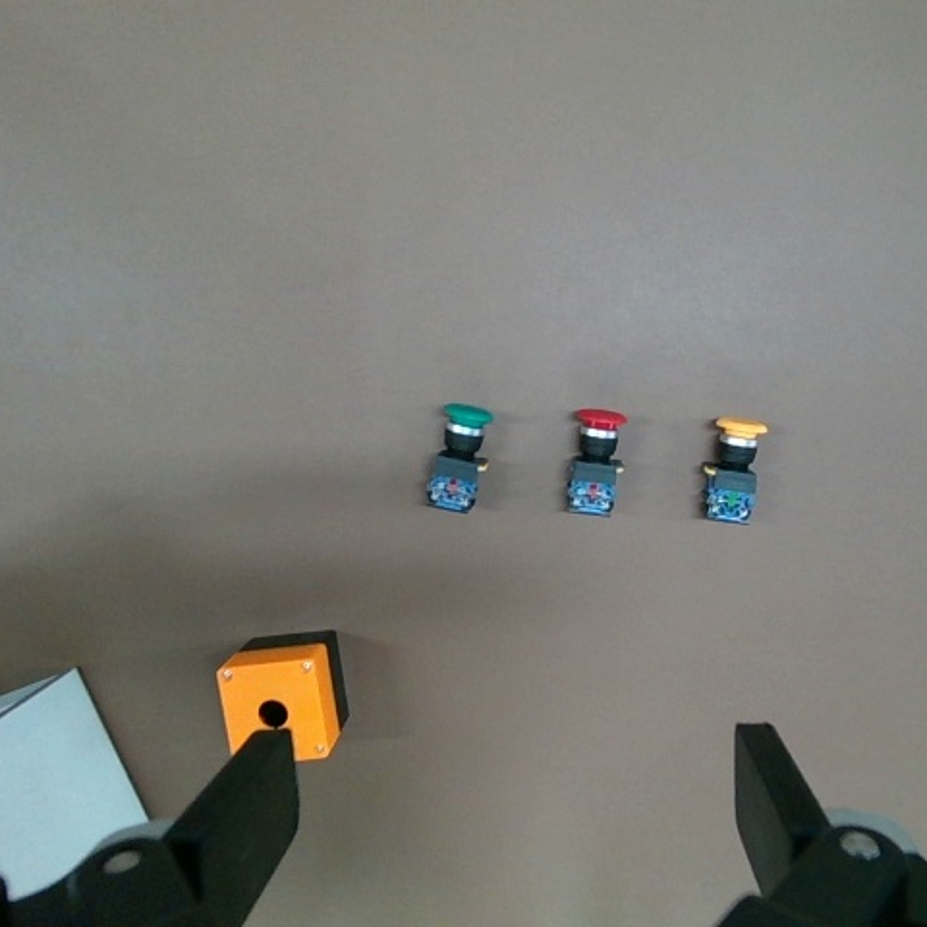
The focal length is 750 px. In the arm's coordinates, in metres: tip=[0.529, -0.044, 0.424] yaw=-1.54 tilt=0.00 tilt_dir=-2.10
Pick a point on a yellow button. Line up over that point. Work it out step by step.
Yellow button: pixel (738, 470)
Where the gripper would land: (543, 477)
Offset right in the picture ≈ 0.151 m
Offset up in the picture ≈ 0.006 m
Picture right, in the arm's axes = (cos(yaw), sin(yaw)) = (cos(-1.54), sin(-1.54)) = (0.031, -1.000)
Picture up, in the arm's axes = (-sin(yaw), cos(yaw)) = (1.000, 0.031)
Move = offset right × picture right + offset up × picture up = 0.151 × (0.031, -1.000) + 0.006 × (1.000, 0.031) = (0.011, -0.151) m
Goal = tip + move = (0.529, -0.044) + (0.011, -0.151) = (0.540, -0.195) m
Distance to move = √(0.011² + (-0.151)²) = 0.151 m
Already lined up (within 0.02 m)? 0.151 ≥ 0.02, so no
